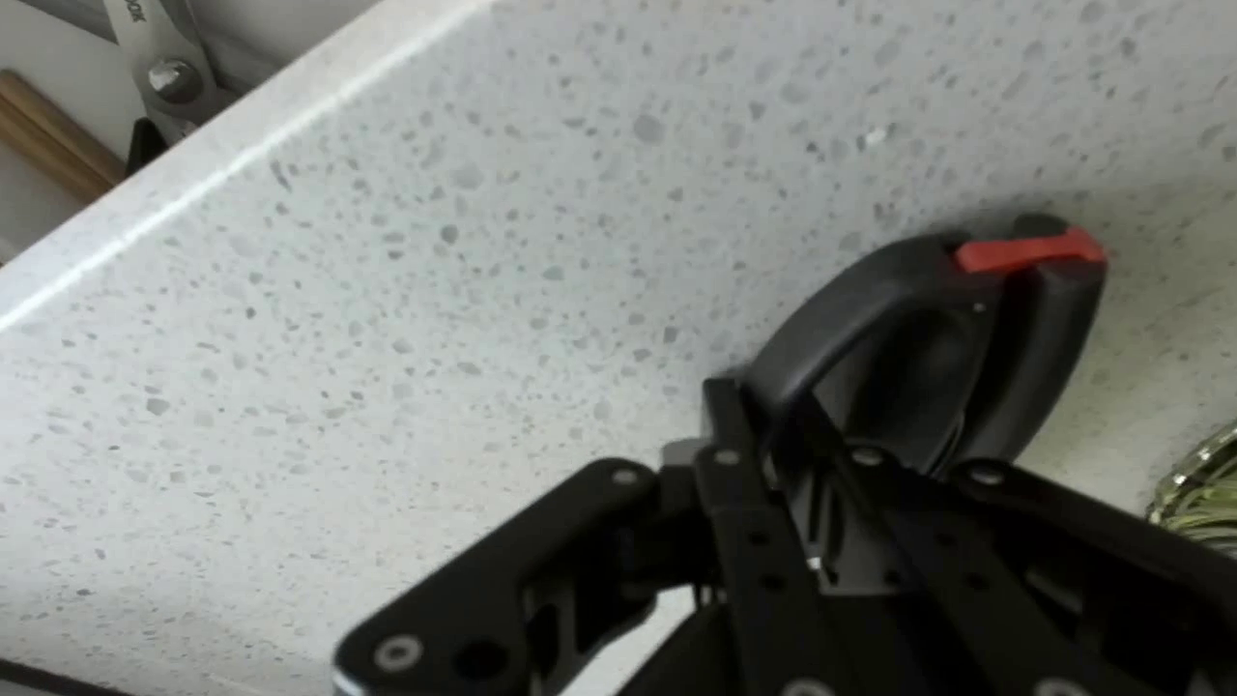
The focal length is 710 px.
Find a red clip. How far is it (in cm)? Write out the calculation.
Pixel: (1029, 251)
Opposite edges: (954, 259), (1099, 244)
Apparent size = sqrt((1099 - 954)^2 + (259 - 244)^2) = 146 px
Actual size ≈ 2.8 cm
Depth = focal length * actual size / apparent size = 710 * 2.8 / 146 = 13.6 cm
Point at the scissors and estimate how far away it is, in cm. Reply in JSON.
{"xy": [849, 296], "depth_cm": 14.4}
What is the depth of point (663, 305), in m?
0.151
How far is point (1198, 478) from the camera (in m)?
0.227
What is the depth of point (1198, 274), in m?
0.168
